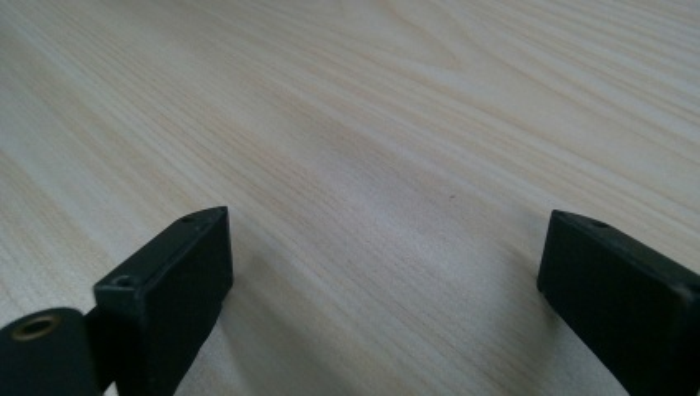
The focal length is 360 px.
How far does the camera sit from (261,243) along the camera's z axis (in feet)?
0.354

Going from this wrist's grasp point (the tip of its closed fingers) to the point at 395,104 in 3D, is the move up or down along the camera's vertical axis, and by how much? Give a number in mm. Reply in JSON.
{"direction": "up", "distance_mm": 41}

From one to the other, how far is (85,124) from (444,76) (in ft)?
0.440

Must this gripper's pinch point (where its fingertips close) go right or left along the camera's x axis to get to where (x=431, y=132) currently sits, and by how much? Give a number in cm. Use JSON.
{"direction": "right", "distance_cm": 2.0}

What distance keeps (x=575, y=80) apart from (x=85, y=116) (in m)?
0.185

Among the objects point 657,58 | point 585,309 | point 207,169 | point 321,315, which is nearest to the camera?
point 585,309

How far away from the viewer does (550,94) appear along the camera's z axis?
0.445 ft

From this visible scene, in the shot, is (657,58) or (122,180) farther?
(657,58)

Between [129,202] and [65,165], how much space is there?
2.9 centimetres

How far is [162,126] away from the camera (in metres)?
0.128

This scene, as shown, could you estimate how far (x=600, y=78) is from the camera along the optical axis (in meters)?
0.140

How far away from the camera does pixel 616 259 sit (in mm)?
67

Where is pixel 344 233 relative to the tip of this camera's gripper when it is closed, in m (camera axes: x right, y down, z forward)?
(-0.010, 0.004, -0.003)

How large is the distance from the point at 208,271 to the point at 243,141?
65 millimetres

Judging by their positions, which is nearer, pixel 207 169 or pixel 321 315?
pixel 321 315

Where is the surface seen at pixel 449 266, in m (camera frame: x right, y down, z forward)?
(0.029, 0.020, 0.105)

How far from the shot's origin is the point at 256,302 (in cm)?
10.0

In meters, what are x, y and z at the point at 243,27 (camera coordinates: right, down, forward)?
(-0.045, -0.072, 0.152)

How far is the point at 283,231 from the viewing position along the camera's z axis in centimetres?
11.0

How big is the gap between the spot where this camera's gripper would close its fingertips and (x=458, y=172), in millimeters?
32

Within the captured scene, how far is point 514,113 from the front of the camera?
0.431 feet

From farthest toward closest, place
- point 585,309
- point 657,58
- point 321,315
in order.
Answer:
point 657,58
point 321,315
point 585,309

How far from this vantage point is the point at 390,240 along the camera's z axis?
10.9 centimetres

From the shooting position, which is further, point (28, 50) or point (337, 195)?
point (28, 50)

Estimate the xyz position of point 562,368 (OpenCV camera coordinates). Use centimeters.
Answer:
(5.5, 4.5, 9.3)

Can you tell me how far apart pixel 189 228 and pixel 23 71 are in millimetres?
132
